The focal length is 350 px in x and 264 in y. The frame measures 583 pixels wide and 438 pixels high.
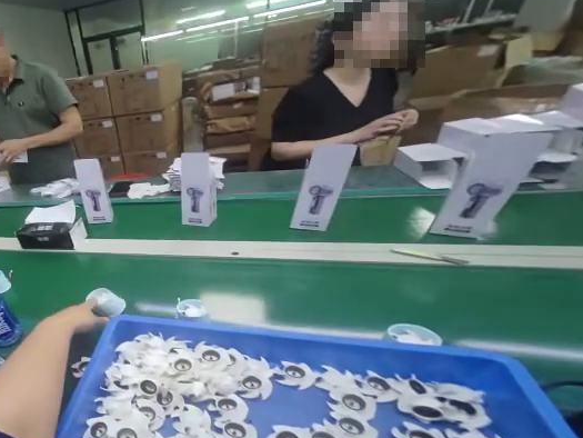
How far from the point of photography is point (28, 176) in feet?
4.14

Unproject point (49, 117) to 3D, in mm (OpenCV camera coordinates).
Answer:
(-824, -550, 1194)

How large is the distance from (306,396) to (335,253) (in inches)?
17.91

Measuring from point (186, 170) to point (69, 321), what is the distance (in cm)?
58.4

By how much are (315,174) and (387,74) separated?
94.9 cm

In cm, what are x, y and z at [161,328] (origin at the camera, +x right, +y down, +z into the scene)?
(-15.7, 20.4, 48.0)

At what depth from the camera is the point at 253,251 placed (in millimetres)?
866

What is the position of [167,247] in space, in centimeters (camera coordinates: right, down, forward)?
(-26.3, 7.9, 85.7)

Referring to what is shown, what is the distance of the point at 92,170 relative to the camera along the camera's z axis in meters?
0.87

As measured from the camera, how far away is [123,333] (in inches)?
17.82

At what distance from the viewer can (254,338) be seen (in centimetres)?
51.4

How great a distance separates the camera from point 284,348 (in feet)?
1.72

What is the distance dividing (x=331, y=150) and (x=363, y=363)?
546 mm

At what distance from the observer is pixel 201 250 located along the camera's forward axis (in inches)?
34.14

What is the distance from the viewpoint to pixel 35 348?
309 mm

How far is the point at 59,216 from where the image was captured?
0.77 meters
